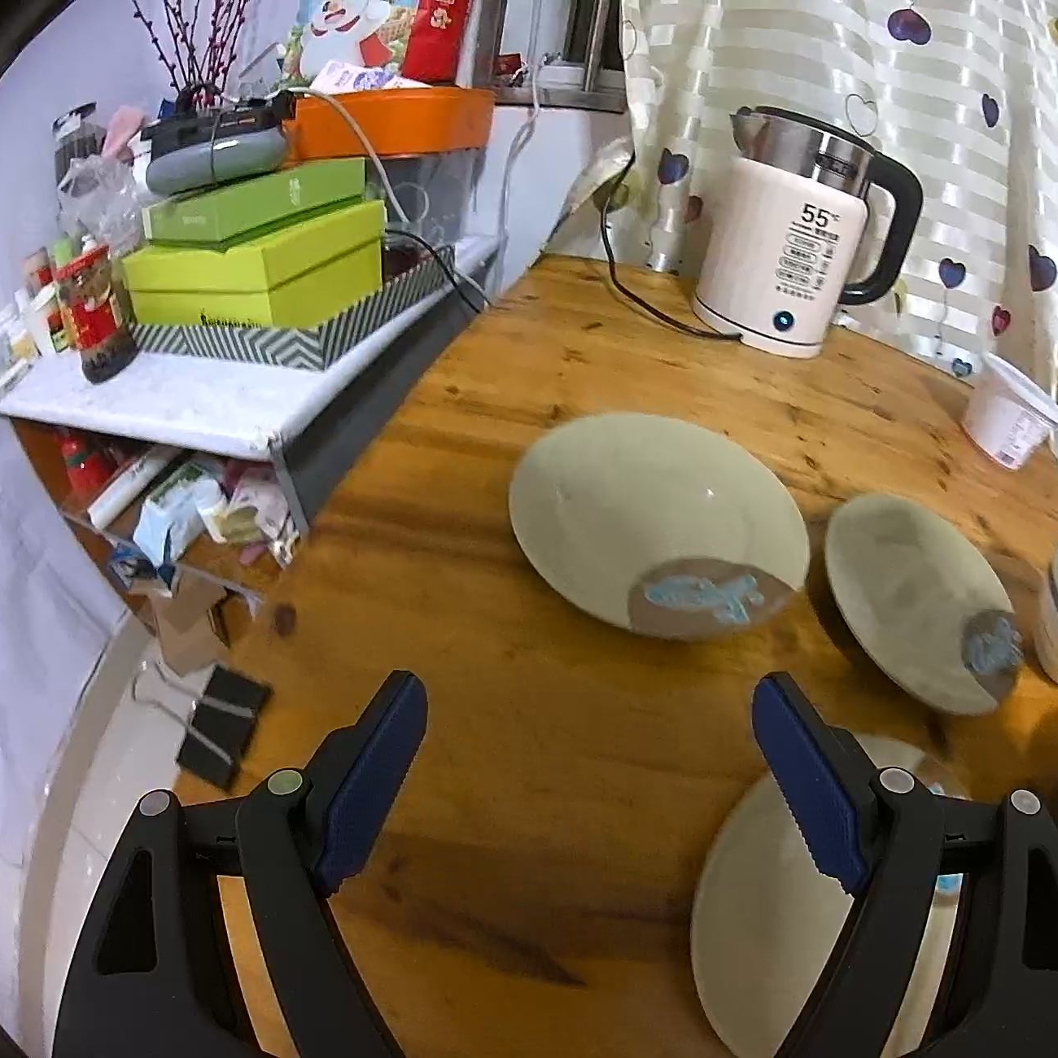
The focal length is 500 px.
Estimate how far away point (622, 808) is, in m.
0.16
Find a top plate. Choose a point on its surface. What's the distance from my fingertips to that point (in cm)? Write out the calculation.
Where the fingertips would meet: at (583, 676), depth: about 13.1 cm
Top plate: at (649, 519), depth: about 24.6 cm
Forward = object depth - fingertip depth = 24.6 - 13.1 = 11.5 cm
Right of the fingertips: about 3.2 cm
Down from the fingertips: about -4.8 cm
Straight-line distance = sqrt(forward^2 + right^2 + down^2) = sqrt(11.5^2 + 3.2^2 + (-4.8)^2) = 12.9 cm
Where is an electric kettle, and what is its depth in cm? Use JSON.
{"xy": [793, 215], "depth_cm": 33.2}
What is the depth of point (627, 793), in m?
0.17
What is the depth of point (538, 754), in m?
0.17
